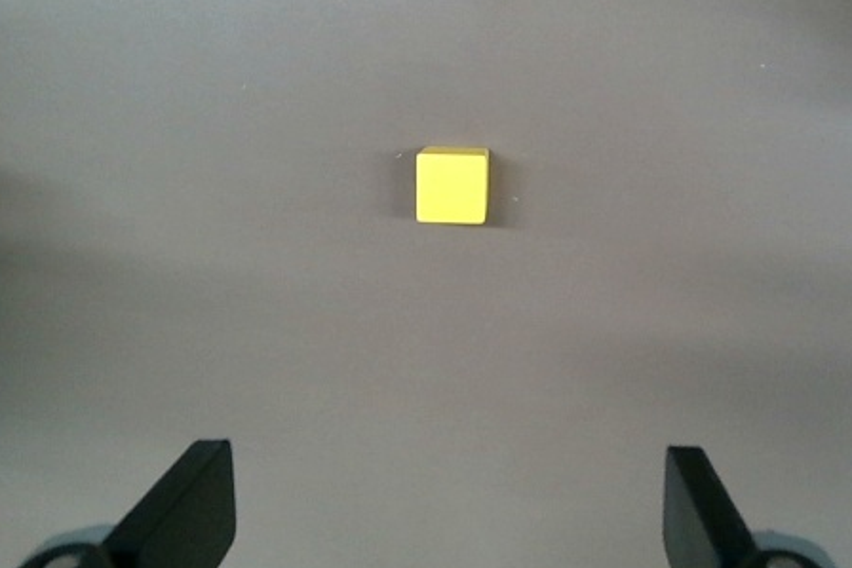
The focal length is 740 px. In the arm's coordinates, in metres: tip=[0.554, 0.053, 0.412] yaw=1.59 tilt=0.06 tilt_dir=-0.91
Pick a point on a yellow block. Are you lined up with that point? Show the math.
Yellow block: pixel (451, 175)
Going straight down, the gripper lands at: (509, 194)
Error right in the picture ≈ -0.040 m
Error up in the picture ≈ 0.021 m
Picture right, in the arm's axes = (cos(yaw), sin(yaw)) = (cos(1.59), sin(1.59)) = (-0.019, 1.000)
Picture up, in the arm's axes = (-sin(yaw), cos(yaw)) = (-1.000, -0.019)
Move = error right × picture right + error up × picture up = -0.040 × (-0.019, 1.000) + 0.021 × (-1.000, -0.019) = (-0.020, -0.040) m
Target = tip + move = (0.554, 0.053) + (-0.020, -0.040) = (0.534, 0.013) m
Distance to move = √((-0.020)² + (-0.040)²) = 0.045 m
Lined up (within 0.02 m)? 0.045 ≥ 0.02, so no
